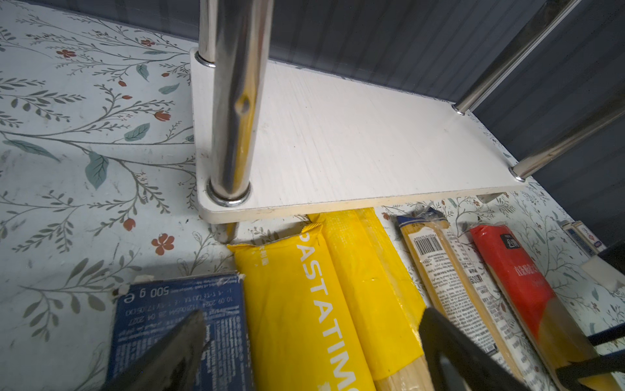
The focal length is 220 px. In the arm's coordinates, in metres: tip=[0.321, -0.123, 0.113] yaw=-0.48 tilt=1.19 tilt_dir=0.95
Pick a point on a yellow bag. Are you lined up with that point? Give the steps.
Yellow bag: pixel (307, 351)
Where the gripper would land if lowered straight down: (275, 345)
Offset right in the picture: about 0.022 m
Offset up in the picture: about -0.003 m
Picture right, in the arm's axes = (cos(yaw), sin(yaw)) = (cos(-0.48), sin(-0.48)) = (0.887, -0.462)
Picture up, in the arm's axes = (-sin(yaw), cos(yaw)) = (0.462, 0.887)
Move = offset right * picture right + offset up * picture up = 0.022 * (0.887, -0.462) + (-0.003) * (0.462, 0.887) = (0.018, -0.013) m
New position = tip + move = (0.321, -0.123) + (0.018, -0.013) = (0.339, -0.136) m
Length of the move = sqrt(0.018^2 + (-0.013)^2) = 0.022 m
Lined up (within 0.02 m)? 0.022 >= 0.02, so no
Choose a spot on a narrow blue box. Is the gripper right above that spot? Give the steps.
Narrow blue box: pixel (157, 303)
Where the gripper would land if lowered straight down: (275, 345)
Offset right in the picture: about -0.075 m
Offset up in the picture: about 0.015 m
Picture right, in the arm's axes = (cos(yaw), sin(yaw)) = (cos(-0.48), sin(-0.48)) = (0.887, -0.462)
Picture up, in the arm's axes = (-sin(yaw), cos(yaw)) = (0.462, 0.887)
Move = offset right * picture right + offset up * picture up = -0.075 * (0.887, -0.462) + 0.015 * (0.462, 0.887) = (-0.060, 0.048) m
New position = tip + move = (0.321, -0.123) + (-0.060, 0.048) = (0.261, -0.075) m
Length of the move = sqrt((-0.060)^2 + 0.048^2) = 0.077 m
Lined up (within 0.02 m)? 0.077 >= 0.02, so no
